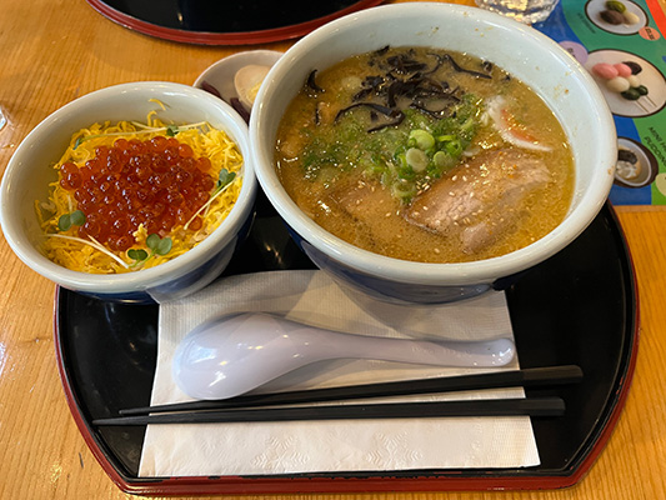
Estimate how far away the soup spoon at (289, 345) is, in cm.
26.5
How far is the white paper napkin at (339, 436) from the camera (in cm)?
24.9
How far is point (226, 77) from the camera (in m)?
0.38
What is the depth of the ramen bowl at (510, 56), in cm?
26.9
